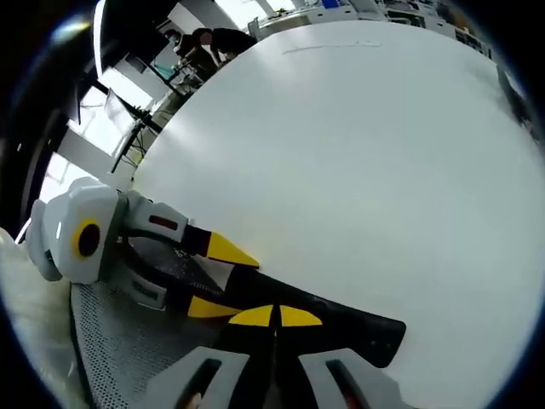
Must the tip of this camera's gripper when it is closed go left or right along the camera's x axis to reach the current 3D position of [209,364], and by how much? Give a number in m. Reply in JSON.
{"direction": "left", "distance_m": 0.035}

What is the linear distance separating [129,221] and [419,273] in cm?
23.7

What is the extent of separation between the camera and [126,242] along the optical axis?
5.05 inches

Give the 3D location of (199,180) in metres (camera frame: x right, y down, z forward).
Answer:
(-0.119, -0.063, 0.271)

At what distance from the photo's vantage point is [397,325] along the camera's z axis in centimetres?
8.9

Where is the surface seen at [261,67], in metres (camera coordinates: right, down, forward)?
(-0.035, -0.440, 0.383)

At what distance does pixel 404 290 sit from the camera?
0.101 m

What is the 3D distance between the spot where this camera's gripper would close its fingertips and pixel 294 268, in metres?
0.027

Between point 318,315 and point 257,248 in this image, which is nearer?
point 318,315

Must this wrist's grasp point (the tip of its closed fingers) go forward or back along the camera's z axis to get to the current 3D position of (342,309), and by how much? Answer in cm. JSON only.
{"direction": "back", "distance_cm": 2.0}

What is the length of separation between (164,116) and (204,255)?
2017mm

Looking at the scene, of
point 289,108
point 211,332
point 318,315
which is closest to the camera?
point 318,315

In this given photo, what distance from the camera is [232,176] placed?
9.17 inches

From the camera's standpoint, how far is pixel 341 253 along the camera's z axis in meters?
0.137

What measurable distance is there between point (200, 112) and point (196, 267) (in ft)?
1.463

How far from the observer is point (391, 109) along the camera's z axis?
155mm

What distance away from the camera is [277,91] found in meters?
0.276

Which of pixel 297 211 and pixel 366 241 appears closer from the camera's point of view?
pixel 366 241

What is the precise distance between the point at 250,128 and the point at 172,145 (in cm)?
31.1

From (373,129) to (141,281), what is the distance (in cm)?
27.6

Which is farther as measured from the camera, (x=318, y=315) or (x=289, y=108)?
(x=289, y=108)

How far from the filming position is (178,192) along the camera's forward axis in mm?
293

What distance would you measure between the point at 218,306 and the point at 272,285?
5.2cm

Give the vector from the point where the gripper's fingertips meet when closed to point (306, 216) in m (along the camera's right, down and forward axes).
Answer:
(0.019, -0.058, 0.036)

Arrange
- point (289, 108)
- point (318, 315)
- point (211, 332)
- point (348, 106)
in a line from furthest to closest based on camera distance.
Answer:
point (289, 108) > point (348, 106) > point (211, 332) > point (318, 315)

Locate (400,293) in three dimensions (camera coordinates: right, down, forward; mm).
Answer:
(97, 56, 102)

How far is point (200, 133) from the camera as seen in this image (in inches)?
13.84
